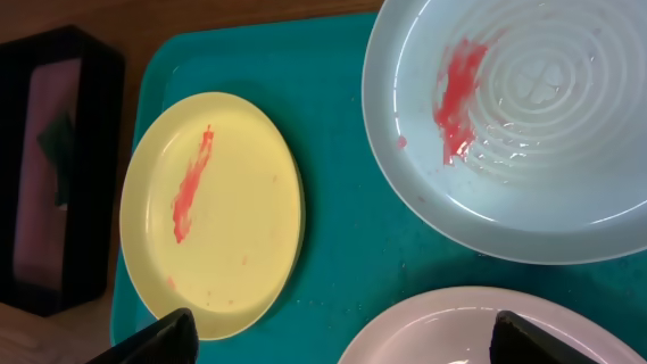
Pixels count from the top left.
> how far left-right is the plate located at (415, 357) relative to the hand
My estimate is 4.2 cm right.
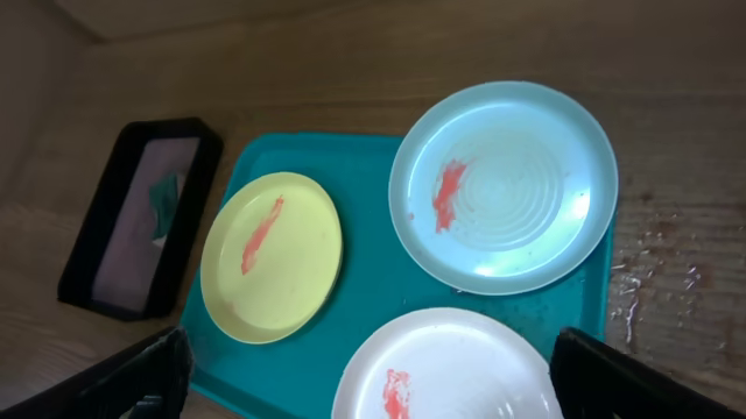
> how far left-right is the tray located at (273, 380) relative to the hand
My estimate is 9.8 cm left.
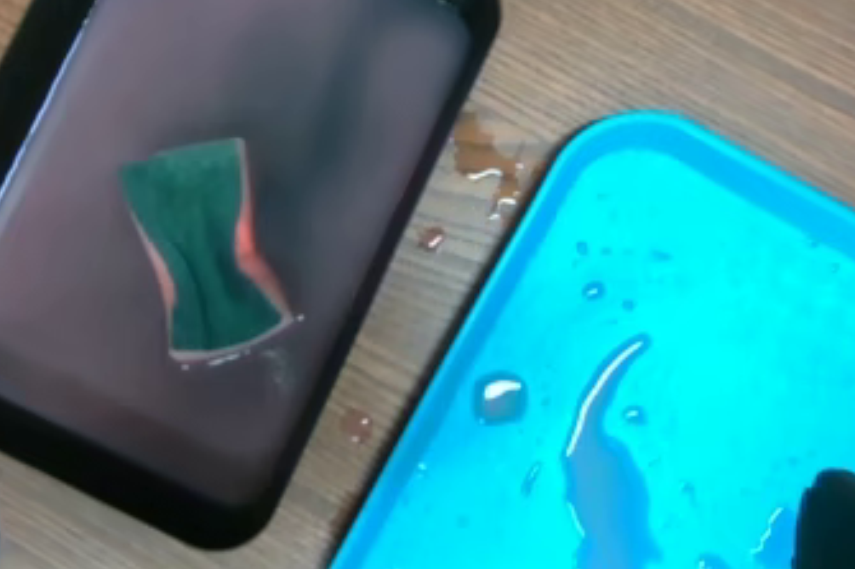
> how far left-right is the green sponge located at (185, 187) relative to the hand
My estimate is 9.1 cm left.
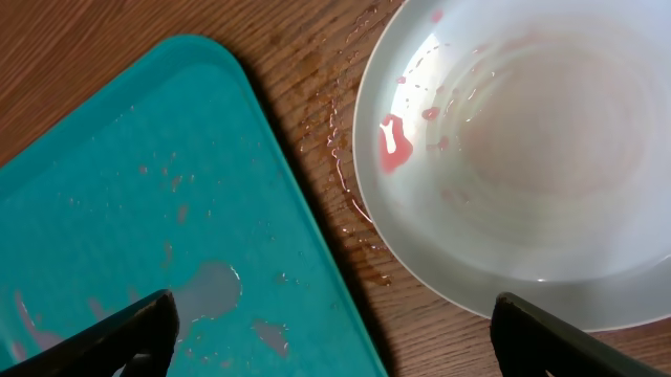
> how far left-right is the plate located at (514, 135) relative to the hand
My estimate is 9.3 cm right.
